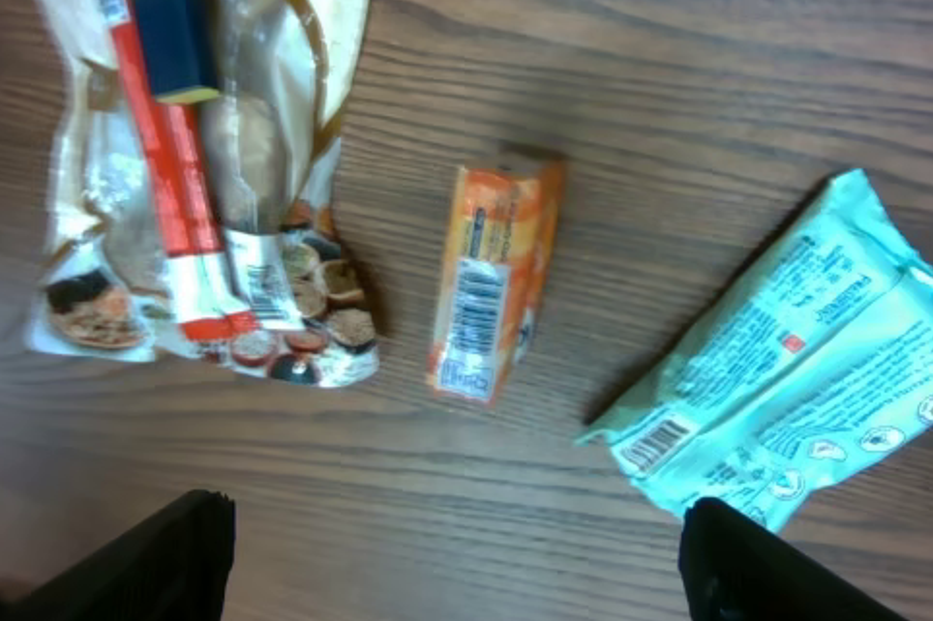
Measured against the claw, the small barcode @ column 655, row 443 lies right.
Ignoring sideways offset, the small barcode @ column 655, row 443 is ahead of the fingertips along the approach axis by 110mm.
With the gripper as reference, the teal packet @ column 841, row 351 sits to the right.
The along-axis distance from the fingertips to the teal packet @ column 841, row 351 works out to 96mm.
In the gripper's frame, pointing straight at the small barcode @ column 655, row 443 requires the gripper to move down.
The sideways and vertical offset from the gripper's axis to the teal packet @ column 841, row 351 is 116mm to the right and 23mm down.
